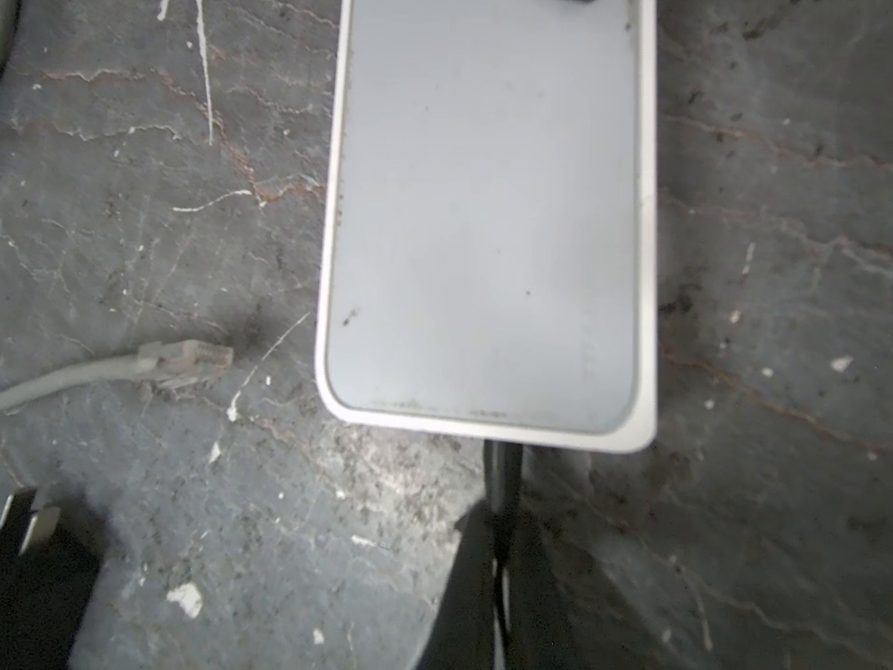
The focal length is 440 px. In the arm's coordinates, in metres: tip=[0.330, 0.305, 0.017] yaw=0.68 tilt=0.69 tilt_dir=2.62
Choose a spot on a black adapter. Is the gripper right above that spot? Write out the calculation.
Black adapter: at (6, 576)
Going straight down, the gripper lands at: (510, 520)
Offset right in the picture ≈ -0.140 m
Offset up in the picture ≈ -0.021 m
Picture right, in the arm's axes = (cos(yaw), sin(yaw)) = (cos(0.68), sin(0.68)) = (0.778, 0.629)
Picture up, in the arm's axes = (-sin(yaw), cos(yaw)) = (-0.629, 0.778)
Move = offset right · picture right + offset up · picture up = -0.140 · (0.778, 0.629) + (-0.021) · (-0.629, 0.778) = (-0.096, -0.104) m
Target = tip + move = (0.330, 0.305) + (-0.096, -0.104) = (0.234, 0.201) m
Distance to move = √((-0.096)² + (-0.104)²) = 0.142 m
Lined up (within 0.02 m)? 0.142 ≥ 0.02, so no
